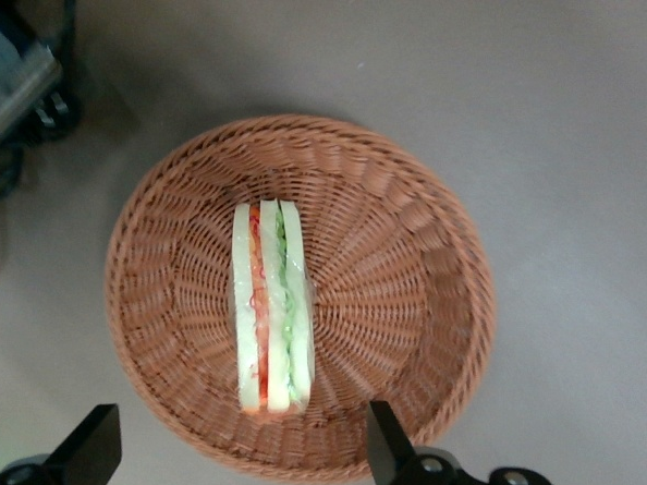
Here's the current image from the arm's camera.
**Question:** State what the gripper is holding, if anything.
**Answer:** Nothing; its jaws are open.

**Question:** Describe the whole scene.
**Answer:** A round, brown woven basket sits on a plain grey surface with a wrapped sandwich inside it, showing white bread with red and green filling. Two black gripper fingers reach in from the bottom edge. Part of a dark, blurry object is visible in the upper left corner.

**Question:** how far from the basket located at (x=407, y=219) are the gripper tips right now
**Answer:** 8.1 inches

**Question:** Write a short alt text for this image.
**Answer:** A wrapped sandwich lies in a round woven basket below a robot gripper.

